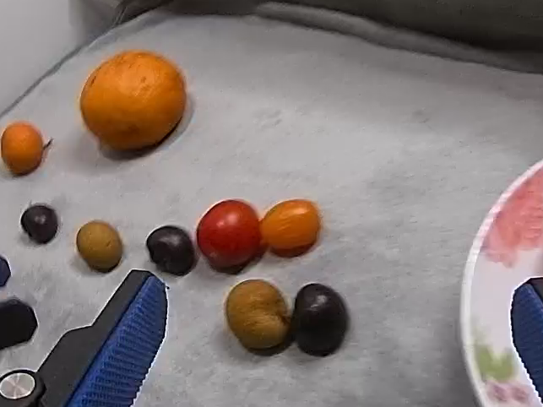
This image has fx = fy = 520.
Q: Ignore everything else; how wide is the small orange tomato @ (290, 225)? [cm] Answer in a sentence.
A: A grasp on the small orange tomato @ (290, 225) requires a jaw opening of about 2.8 cm.
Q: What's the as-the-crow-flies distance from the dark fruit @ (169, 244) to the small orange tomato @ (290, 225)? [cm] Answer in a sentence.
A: The actual distance between the dark fruit @ (169, 244) and the small orange tomato @ (290, 225) is close to 6.1 cm.
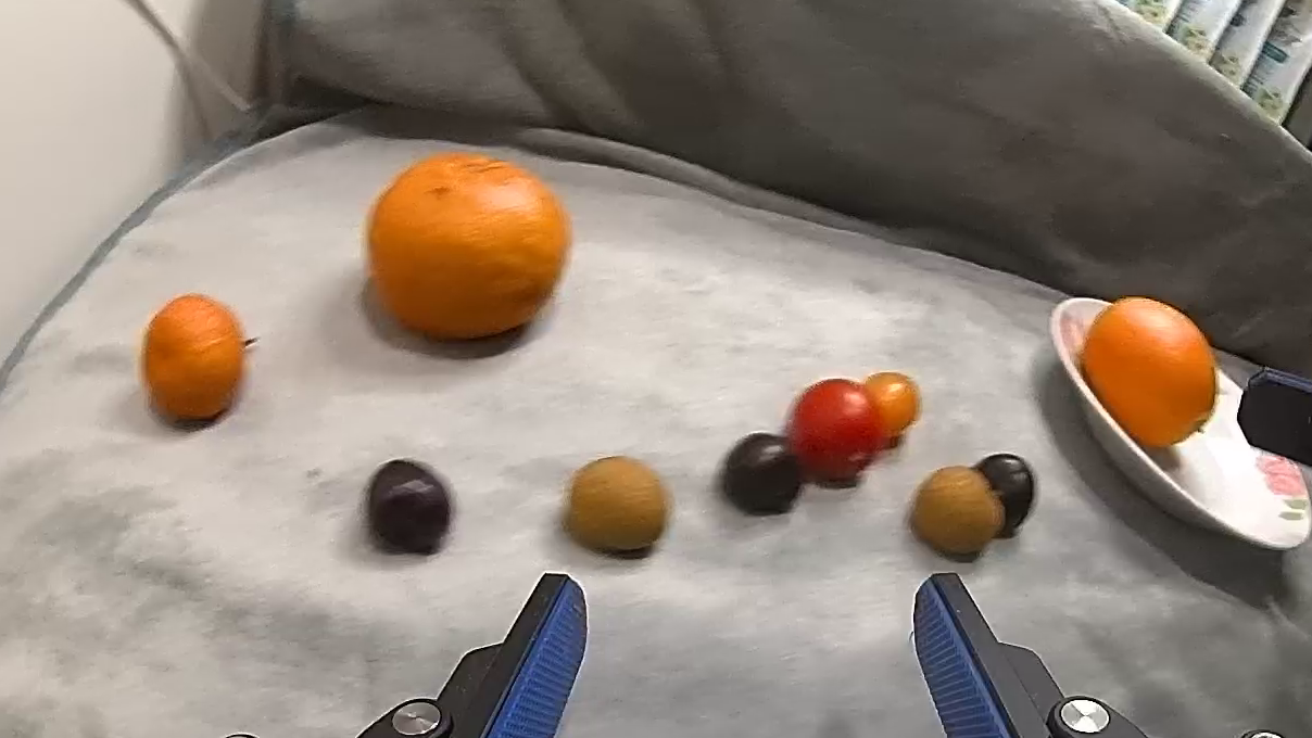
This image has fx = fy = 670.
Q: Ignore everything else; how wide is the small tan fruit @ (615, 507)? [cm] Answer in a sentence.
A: A grasp on the small tan fruit @ (615, 507) requires a jaw opening of about 2.7 cm.
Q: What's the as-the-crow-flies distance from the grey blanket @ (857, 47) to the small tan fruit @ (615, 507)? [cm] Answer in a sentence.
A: The actual distance between the grey blanket @ (857, 47) and the small tan fruit @ (615, 507) is close to 26.4 cm.
